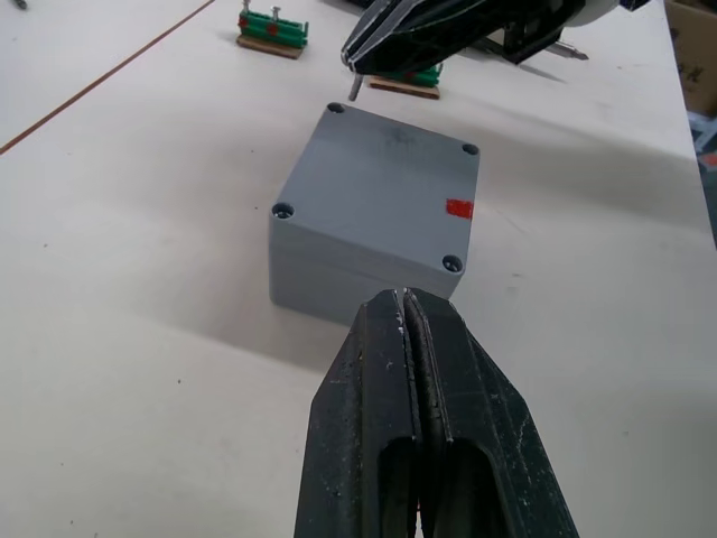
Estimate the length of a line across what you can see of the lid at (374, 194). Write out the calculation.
True size ≈ 6.8 cm
Endpoints: (294, 170), (471, 224)
Size in the image = √((471 − 294)² + (224 − 170)²) = 185 px
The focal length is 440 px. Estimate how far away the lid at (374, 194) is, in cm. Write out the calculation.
Distance from the camera = focal length × true size / size in the image = 440 × 6.8 / 185 = 16.2 cm
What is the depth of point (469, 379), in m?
0.065
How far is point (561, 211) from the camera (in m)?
0.265
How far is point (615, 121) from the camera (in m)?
0.344
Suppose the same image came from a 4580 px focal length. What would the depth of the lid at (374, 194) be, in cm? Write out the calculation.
Distance from the camera = focal length × true size / size in the image = 4580 × 6.8 / 185 = 168.3 cm
